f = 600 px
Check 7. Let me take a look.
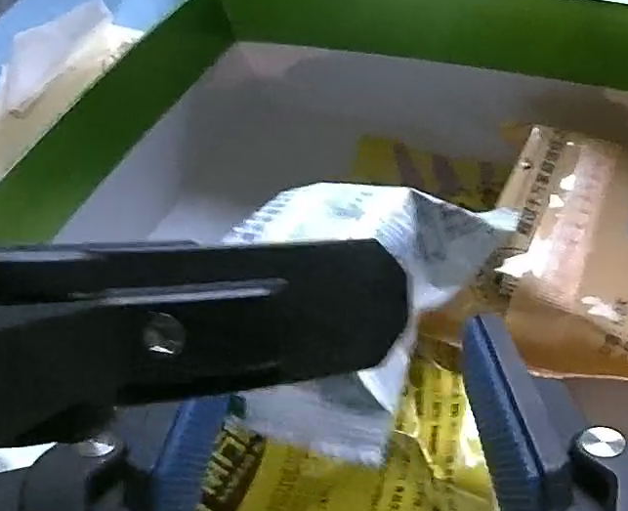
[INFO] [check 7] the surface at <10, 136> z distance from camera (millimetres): 240
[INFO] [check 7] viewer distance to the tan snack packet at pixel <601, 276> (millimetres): 146
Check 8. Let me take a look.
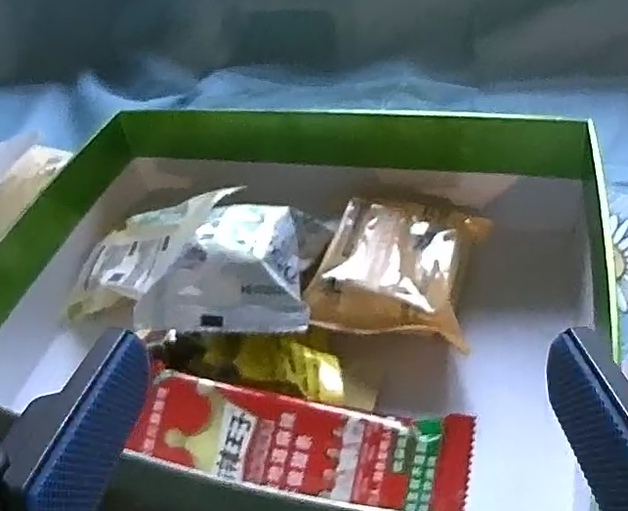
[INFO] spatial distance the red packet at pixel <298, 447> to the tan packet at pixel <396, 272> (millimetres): 92
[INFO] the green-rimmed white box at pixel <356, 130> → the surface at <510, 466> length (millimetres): 180
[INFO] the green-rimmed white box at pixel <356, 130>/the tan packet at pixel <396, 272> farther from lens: green-rimmed white box
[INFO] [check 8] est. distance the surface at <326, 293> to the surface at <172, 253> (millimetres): 81
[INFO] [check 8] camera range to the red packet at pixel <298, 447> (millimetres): 214
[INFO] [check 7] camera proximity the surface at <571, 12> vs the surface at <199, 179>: surface at <571, 12>
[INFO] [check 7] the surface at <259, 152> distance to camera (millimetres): 263
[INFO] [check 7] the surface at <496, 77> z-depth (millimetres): 203
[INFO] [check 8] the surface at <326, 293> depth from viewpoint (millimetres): 263
